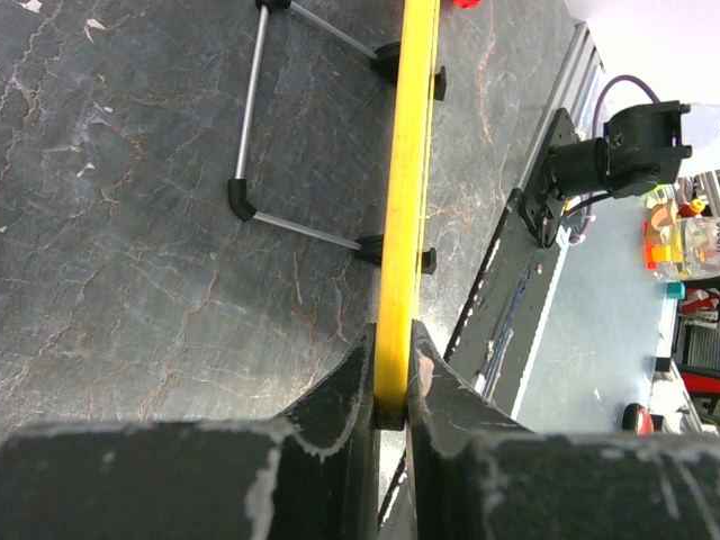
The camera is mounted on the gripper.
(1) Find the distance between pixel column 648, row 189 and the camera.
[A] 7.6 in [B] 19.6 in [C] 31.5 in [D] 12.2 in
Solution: B
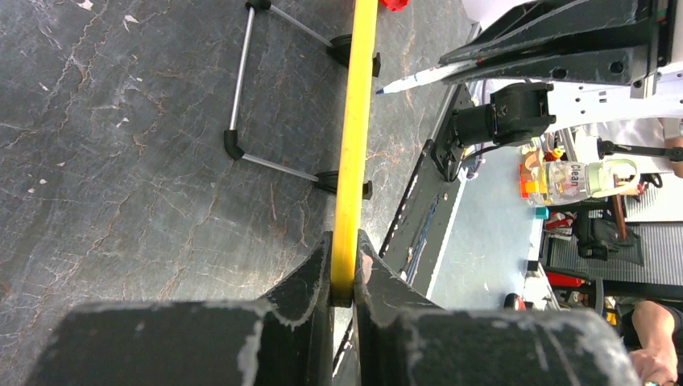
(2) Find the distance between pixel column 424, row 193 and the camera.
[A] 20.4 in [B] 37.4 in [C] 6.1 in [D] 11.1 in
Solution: A
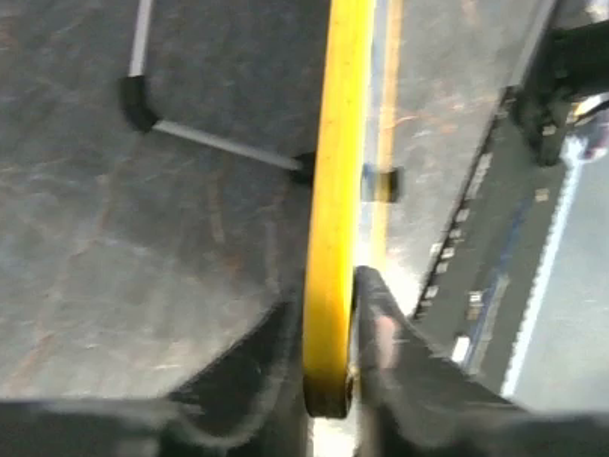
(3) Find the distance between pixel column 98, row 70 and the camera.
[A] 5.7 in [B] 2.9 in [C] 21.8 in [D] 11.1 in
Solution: D
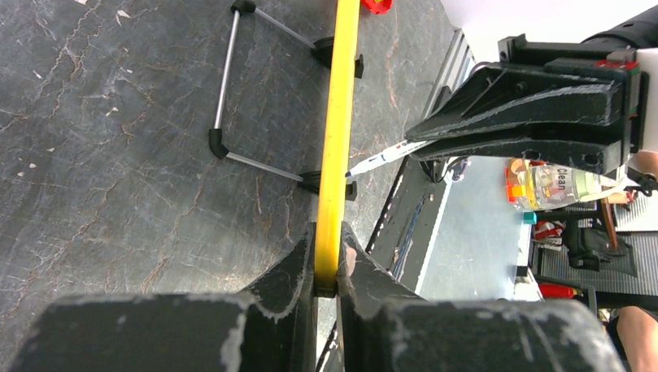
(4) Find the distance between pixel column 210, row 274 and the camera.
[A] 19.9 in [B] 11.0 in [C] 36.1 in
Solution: B
